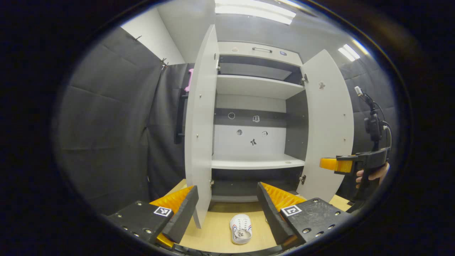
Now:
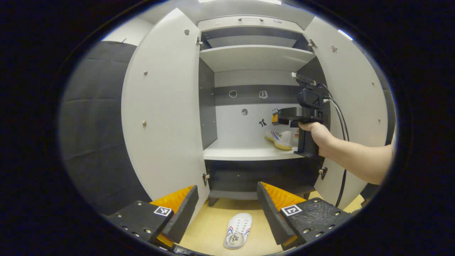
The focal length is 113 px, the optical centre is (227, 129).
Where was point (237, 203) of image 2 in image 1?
[232, 207]
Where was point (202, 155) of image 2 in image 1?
[210, 164]
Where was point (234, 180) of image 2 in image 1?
[229, 187]
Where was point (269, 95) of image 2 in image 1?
[260, 119]
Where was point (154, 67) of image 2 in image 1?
[202, 92]
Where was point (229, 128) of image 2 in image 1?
[225, 144]
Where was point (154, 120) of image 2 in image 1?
[198, 133]
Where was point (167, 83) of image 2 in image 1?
[204, 105]
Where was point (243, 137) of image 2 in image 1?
[236, 152]
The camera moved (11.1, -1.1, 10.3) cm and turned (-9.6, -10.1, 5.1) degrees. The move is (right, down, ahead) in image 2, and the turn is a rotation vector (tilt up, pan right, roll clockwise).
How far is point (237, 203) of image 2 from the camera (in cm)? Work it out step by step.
Same point in image 1: (232, 207)
Lens distortion: too large to triangulate
Estimated depth ≈ 44.4 cm
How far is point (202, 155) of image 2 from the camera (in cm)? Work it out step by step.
Same point in image 1: (210, 164)
Lens distortion: too large to triangulate
Estimated depth ≈ 38.4 cm
